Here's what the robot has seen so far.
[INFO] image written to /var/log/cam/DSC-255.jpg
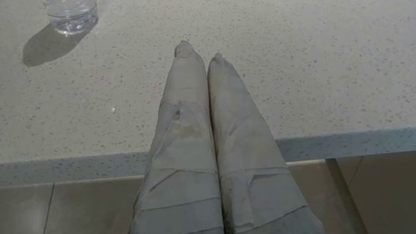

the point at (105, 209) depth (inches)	48.9
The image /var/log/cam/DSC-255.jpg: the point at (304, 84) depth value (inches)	15.0
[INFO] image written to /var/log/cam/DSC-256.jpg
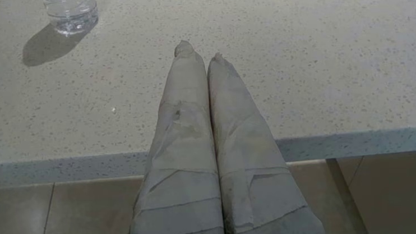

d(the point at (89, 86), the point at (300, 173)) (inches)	42.0
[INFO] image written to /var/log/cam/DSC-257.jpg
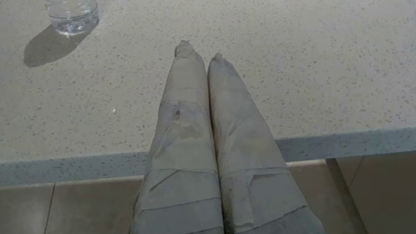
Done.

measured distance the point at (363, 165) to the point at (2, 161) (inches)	39.4
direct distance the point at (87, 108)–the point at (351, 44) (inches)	12.0
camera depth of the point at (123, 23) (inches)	18.3
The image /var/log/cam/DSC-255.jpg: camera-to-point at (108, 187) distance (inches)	50.7
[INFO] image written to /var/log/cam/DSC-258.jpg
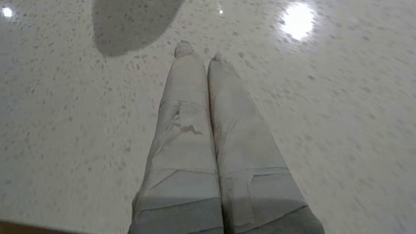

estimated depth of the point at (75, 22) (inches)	11.2
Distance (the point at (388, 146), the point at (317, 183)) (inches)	2.0
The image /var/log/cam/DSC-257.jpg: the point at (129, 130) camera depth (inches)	13.6
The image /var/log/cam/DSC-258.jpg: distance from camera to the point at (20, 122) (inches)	11.1
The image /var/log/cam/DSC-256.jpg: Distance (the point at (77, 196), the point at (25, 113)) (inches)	39.2
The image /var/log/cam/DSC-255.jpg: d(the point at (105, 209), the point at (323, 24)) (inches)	40.7
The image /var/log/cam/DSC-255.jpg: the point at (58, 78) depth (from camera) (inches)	15.5
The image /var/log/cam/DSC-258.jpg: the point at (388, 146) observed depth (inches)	9.8
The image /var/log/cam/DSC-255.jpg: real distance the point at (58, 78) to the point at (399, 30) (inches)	15.8
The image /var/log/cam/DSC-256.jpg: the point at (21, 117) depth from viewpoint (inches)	13.9
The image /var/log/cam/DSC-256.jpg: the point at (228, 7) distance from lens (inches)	18.8
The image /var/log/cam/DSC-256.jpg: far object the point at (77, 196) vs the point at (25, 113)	point at (77, 196)
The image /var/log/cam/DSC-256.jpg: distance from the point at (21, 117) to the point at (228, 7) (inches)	11.5
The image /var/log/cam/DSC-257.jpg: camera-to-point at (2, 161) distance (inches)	12.7
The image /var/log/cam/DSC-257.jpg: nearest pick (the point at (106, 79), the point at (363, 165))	point at (106, 79)
